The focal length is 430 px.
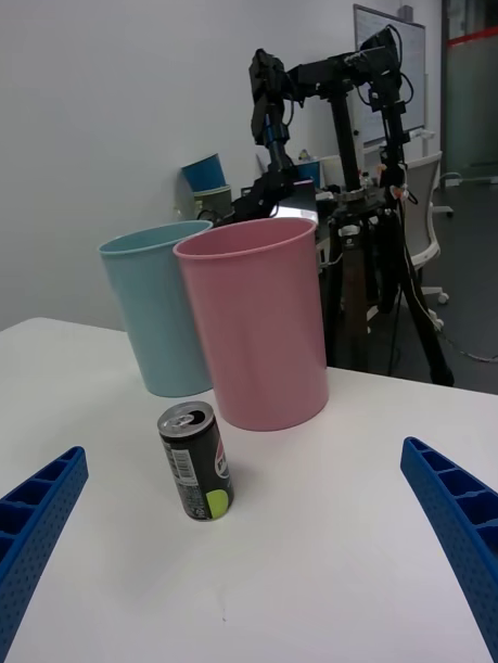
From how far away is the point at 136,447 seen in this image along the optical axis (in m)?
0.53

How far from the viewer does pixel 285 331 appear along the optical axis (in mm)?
460

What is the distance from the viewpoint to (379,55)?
823 millimetres

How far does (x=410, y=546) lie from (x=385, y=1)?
5057 millimetres

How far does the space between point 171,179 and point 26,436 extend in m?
1.76

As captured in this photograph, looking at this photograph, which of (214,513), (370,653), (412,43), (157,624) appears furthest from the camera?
(412,43)

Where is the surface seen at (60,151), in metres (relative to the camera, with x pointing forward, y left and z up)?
(1.619, 0.727, 0.695)

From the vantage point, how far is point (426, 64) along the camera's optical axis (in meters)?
5.24

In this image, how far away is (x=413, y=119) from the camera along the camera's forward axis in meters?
4.27

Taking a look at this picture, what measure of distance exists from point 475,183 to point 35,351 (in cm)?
697.8

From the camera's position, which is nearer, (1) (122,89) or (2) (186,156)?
(1) (122,89)

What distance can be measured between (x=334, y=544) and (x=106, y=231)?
173.6 cm

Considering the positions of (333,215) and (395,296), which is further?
(395,296)

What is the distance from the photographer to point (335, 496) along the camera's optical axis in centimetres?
40.4

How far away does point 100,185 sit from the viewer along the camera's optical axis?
1.77 metres

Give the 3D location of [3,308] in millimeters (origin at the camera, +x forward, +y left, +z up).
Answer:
(1507, 882, 82)

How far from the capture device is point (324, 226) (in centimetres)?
198.4

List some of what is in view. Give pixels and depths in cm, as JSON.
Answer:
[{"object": "pink bin", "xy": [258, 319], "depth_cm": 44.8}, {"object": "light blue bin", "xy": [150, 304], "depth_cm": 55.4}, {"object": "can", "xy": [198, 461], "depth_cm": 37.3}]
